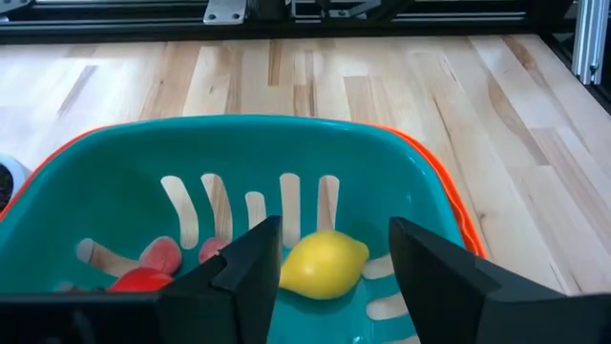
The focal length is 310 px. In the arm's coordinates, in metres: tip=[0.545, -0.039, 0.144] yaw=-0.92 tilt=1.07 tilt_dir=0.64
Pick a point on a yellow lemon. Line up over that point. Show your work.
Yellow lemon: pixel (323, 265)
Going straight down, the gripper lands at: (322, 328)
Error right in the picture ≈ -0.001 m
Error up in the picture ≈ 0.026 m
Picture right, in the arm's axes = (cos(yaw), sin(yaw)) = (cos(-0.92), sin(-0.92)) = (0.606, -0.796)
Picture up, in the arm's axes = (-sin(yaw), cos(yaw)) = (0.796, 0.606)
Move = error right × picture right + error up × picture up = -0.001 × (0.606, -0.796) + 0.026 × (0.796, 0.606) = (0.020, 0.017) m
Goal = tip + move = (0.545, -0.039) + (0.020, 0.017) = (0.565, -0.022) m
Distance to move = √(0.020² + 0.017²) = 0.026 m
Lined up before the move (within 0.02 m)? 0.026 ≥ 0.02, so no
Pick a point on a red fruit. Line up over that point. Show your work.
Red fruit: pixel (143, 280)
Going straight down, the gripper lands at: (322, 328)
Error right in the picture ≈ -0.102 m
Error up in the picture ≈ 0.013 m
Picture right, in the arm's axes = (cos(yaw), sin(yaw)) = (cos(-0.92), sin(-0.92)) = (0.606, -0.796)
Picture up, in the arm's axes = (-sin(yaw), cos(yaw)) = (0.796, 0.606)
Move = error right × picture right + error up × picture up = -0.102 × (0.606, -0.796) + 0.013 × (0.796, 0.606) = (-0.051, 0.089) m
Goal = tip + move = (0.545, -0.039) + (-0.051, 0.089) = (0.494, 0.050) m
Distance to move = √((-0.051)² + 0.089²) = 0.103 m
Lined up before the move (within 0.02 m)? 0.103 ≥ 0.02, so no
